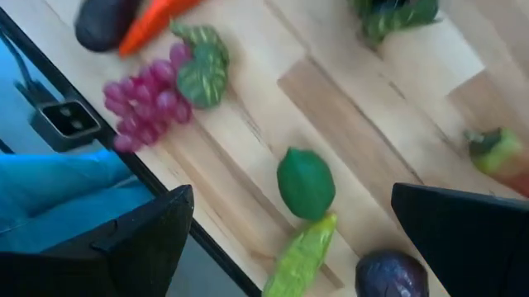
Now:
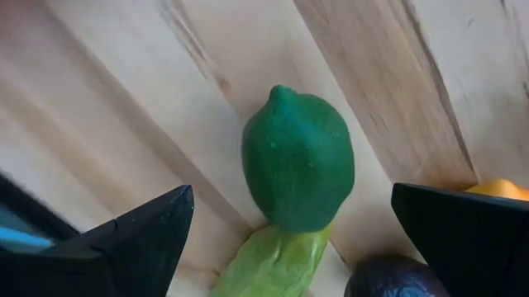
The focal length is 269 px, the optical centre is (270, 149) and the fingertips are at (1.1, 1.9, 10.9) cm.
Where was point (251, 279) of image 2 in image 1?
[288, 251]
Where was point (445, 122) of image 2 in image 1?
[395, 158]
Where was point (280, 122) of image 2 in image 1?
[290, 163]
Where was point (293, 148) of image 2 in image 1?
[295, 176]
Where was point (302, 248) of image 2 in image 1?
[316, 232]
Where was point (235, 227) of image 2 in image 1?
[284, 228]
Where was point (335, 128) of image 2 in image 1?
[318, 165]
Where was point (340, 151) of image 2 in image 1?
[322, 177]
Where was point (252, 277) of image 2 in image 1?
[288, 250]
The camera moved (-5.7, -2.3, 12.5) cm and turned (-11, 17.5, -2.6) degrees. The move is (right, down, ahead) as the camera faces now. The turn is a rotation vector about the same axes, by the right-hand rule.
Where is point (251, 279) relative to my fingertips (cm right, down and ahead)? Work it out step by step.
Match in image 1: (288, 251)
Lens distortion: small
Without the rotation = (288, 251) rotated by (11, -17.5, 2.6) degrees = (202, 196)
Parallax in y = 196 - 279 = -83 px
Pixels from centre = 196 - 149 = 47 px
Depth = (focal length * move down - pixels from centre * move ahead) / parallax = (269 * (-2.3) - 47 * 12.5) / (-83) = (-618.7 - 587.5) / (-83) = -1206.2 / (-83) = 14.5 cm
Right of the camera = (x - centre x) * depth / focal length = (251 - 270) * 14.5 / 269 = -1.0 cm
Down from the camera = (y - centre y) * depth / focal length = (279 - 149) * 14.5 / 269 = 7.0 cm
Offset = (right, down, depth) - fingertips = (-1.0, 7.0, 14.5) - (1.1, 1.9, 10.9) = (-2.1, 5.1, 3.6) cm
Would the fingertips close on that exact spot? no
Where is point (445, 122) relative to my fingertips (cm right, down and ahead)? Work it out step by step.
Match in image 1: (395, 158)
Lens distortion: small
Without the rotation = (395, 158) rotated by (11, -17.5, 2.6) degrees = (306, 111)
Parallax in x = 306 - 445 = -139 px
Pixels from centre = 306 - 270 = 36 px
Depth = (focal length * move right - pixels from centre * move ahead) / parallax = (269 * (-5.7) - 36 * 12.5) / (-139) = (-1533.3 - 450) / (-139) = -1983.3 / (-139) = 14.3 cm
Right of the camera ~ 9.5 cm
Down from the camera ~ -1.4 cm
Offset = (right, down, depth) - fingertips = (9.5, -1.4, 14.3) - (1.1, 1.9, 10.9) = (8.4, -3.3, 3.4) cm
Would the fingertips close on that exact spot? no
